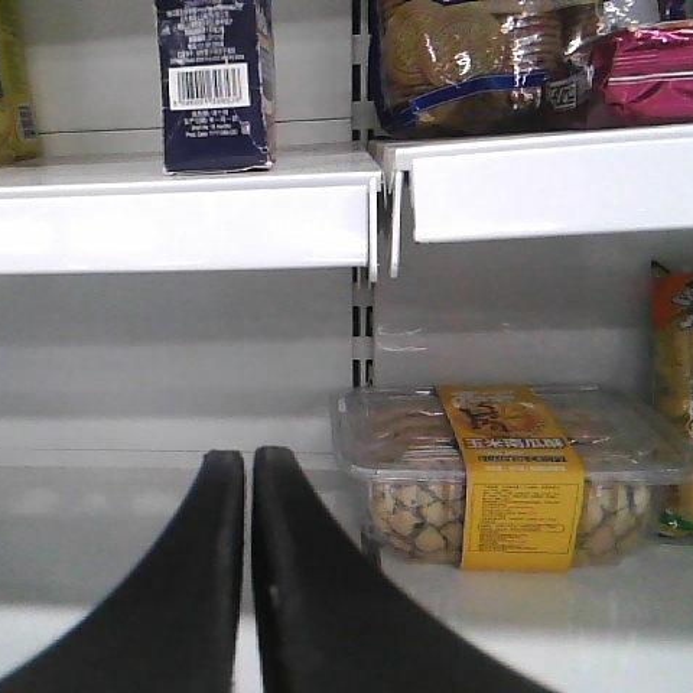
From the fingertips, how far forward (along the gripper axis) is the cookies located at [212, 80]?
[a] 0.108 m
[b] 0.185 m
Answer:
b
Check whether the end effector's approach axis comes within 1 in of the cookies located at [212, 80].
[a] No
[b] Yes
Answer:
a
